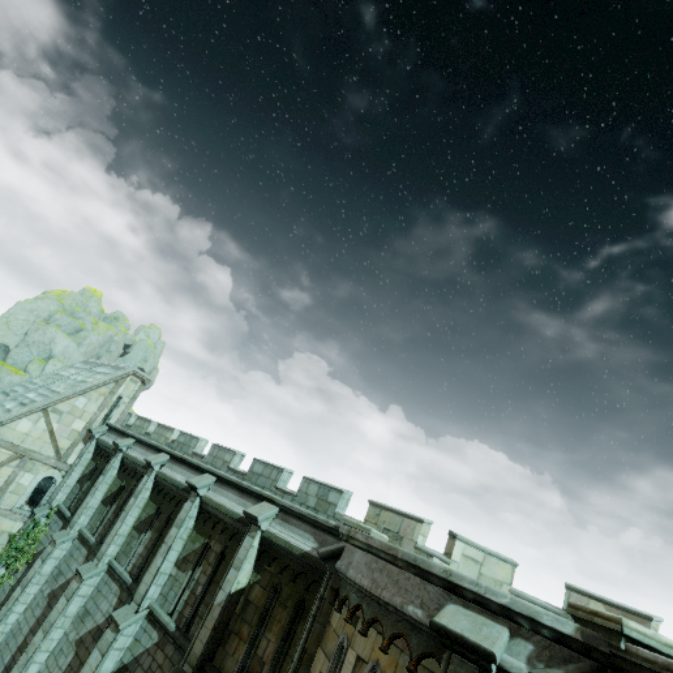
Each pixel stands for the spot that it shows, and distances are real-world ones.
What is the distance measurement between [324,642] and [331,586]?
0.96 metres

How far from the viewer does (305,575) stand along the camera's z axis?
10.8m

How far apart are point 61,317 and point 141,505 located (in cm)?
2726

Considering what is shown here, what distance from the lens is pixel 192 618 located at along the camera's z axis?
12.3 metres

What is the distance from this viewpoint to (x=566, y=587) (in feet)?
41.2

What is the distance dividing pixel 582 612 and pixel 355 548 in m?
4.03

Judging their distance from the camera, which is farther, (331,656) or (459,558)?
(459,558)

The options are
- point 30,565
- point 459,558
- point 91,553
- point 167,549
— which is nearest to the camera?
point 459,558

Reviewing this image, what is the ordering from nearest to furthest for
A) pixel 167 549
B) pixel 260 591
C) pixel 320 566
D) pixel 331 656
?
pixel 331 656 → pixel 320 566 → pixel 260 591 → pixel 167 549

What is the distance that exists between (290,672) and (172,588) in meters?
7.33

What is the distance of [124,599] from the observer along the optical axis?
14.3 meters

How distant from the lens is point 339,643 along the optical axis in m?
7.20

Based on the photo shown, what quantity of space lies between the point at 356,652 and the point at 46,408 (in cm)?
2109

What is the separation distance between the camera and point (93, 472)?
2104cm

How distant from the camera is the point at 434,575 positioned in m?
6.10

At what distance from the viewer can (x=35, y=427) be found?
21.0 m

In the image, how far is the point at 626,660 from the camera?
4.48 meters

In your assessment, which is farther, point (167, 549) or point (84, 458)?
point (84, 458)

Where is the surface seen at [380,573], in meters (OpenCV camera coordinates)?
(0.74, 4.05, 6.98)

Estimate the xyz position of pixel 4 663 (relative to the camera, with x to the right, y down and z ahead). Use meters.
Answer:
(-12.54, 12.40, 15.41)

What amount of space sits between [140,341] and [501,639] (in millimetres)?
58498

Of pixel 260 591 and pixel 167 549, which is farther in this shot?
pixel 167 549

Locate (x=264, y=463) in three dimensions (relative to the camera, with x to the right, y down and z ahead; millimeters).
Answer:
(-3409, 6067, 19488)
